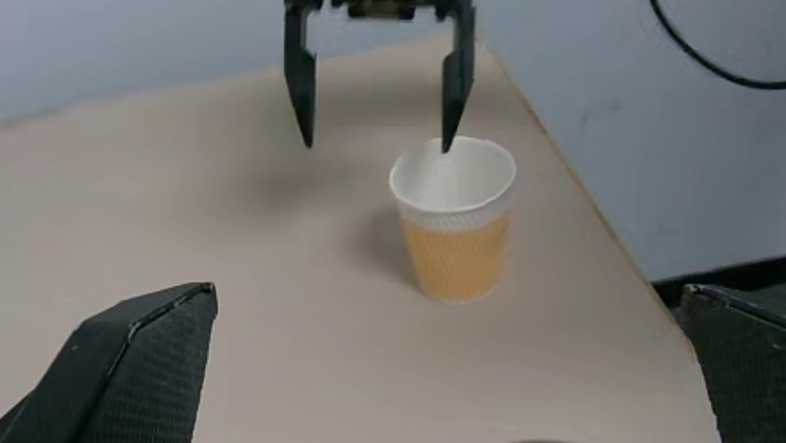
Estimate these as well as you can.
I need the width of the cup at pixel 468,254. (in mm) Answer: About 61 millimeters, judging by the image.
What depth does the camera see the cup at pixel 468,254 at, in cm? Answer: Depth: 40.6 centimeters.
